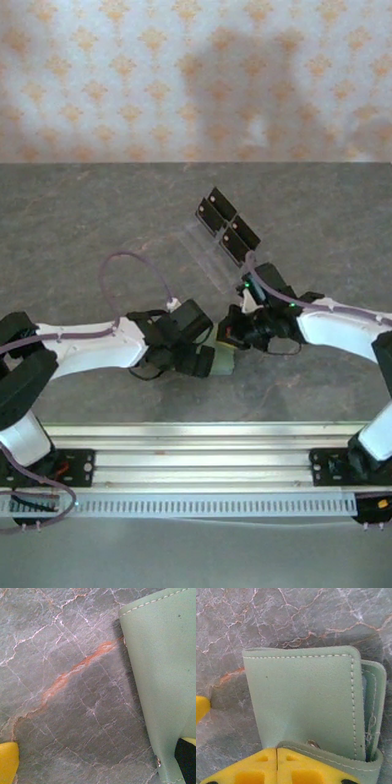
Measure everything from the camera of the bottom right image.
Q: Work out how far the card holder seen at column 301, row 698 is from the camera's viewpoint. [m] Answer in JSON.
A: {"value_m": 0.096}
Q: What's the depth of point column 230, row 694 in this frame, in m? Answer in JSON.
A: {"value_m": 0.168}
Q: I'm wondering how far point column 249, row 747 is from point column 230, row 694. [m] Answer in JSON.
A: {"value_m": 0.050}
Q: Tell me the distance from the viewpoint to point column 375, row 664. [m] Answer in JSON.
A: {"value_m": 0.085}
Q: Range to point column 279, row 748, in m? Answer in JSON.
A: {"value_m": 0.088}
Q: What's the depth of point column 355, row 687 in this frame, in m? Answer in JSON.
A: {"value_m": 0.076}
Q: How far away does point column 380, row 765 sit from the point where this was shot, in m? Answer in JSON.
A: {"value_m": 0.086}
